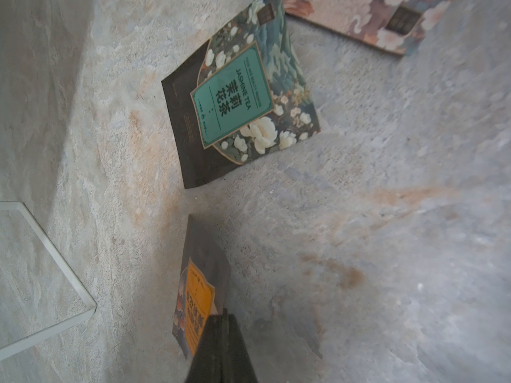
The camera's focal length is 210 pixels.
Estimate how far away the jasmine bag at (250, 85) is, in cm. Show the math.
Physical span ≈ 9.1 cm
Edges: (168, 111), (301, 70)
Apparent span = √((301 − 168)² + (111 − 70)²) = 139 px
Depth = focal length × physical span / apparent span = 210 × 9.1 / 139 = 13.7 cm
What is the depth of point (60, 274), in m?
0.247
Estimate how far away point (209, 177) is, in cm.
13.9
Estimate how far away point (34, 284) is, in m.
0.285
